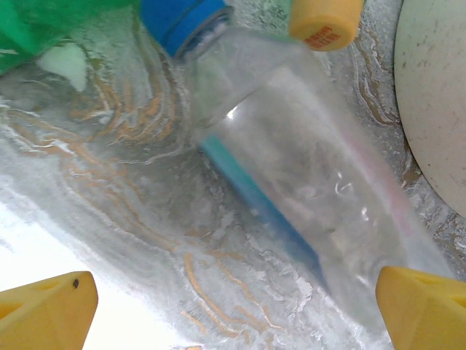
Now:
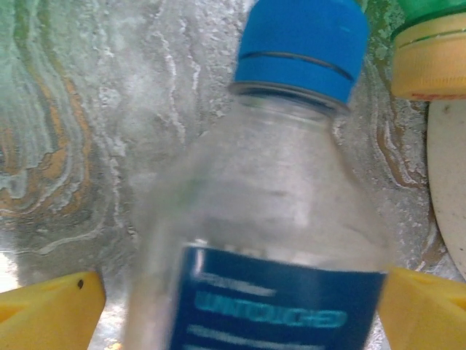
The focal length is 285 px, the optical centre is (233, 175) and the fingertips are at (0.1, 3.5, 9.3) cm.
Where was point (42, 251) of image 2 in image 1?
[146, 163]
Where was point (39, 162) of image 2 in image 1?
[145, 105]
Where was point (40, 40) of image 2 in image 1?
[145, 31]
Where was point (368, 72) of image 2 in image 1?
[348, 45]
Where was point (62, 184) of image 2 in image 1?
[158, 119]
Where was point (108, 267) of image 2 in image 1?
[187, 175]
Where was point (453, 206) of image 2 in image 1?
[418, 132]
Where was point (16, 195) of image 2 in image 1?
[131, 126]
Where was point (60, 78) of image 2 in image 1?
[157, 53]
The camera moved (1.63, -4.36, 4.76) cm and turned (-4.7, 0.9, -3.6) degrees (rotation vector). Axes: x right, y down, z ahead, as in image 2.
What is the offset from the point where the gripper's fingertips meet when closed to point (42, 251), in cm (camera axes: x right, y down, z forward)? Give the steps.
In image 1: (146, 163)
Lens distortion: small
With the camera's turn undone = (146, 163) rotated by (4.7, -0.9, 3.6) degrees = (142, 134)
Shift in y = 134 − 251 = -117 px
Pixels from centre = 134 − 175 = -41 px
Depth = (focal length × move down − pixels from centre × move ahead) / shift = (285 × (-4.36) − (-41) × 4.76) / (-117) = (-1242.6 − (-195.16)) / (-117) = -1047.44 / (-117) = 9.0 cm
Right of the camera = (x − centre x) × depth / focal length = (42 − 233) × 9.0 / 285 = -6.0 cm
Down from the camera = (y − centre y) × depth / focal length = (251 − 175) × 9.0 / 285 = 2.4 cm
Offset = (right, down, depth) − fingertips = (-6.0, 2.4, 9.0) − (0.1, 3.5, 9.3) = (-6.1, -1.1, -0.3) cm
Between the fingers? no
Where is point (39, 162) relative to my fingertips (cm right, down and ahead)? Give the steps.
In image 1: (145, 105)
Lens distortion: small
With the camera's turn undone = (145, 105) rotated by (4.7, -0.9, 3.6) degrees = (143, 73)
Shift in x = 143 − 39 = 104 px
Pixels from centre = 143 − 233 = -90 px
Depth = (focal length × move right − pixels from centre × move ahead) / shift = (285 × 1.63 − (-90) × 4.76) / 104 = (464.55 − (-428.4)) / 104 = 892.95 / 104 = 8.6 cm
Right of the camera = (x − centre x) × depth / focal length = (39 − 233) × 8.6 / 285 = -5.9 cm
Down from the camera = (y − centre y) × depth / focal length = (162 − 175) × 8.6 / 285 = -0.4 cm
Offset = (right, down, depth) − fingertips = (-5.9, -0.4, 8.6) − (0.1, 3.5, 9.3) = (-6.0, -3.9, -0.7) cm
Between the fingers? no
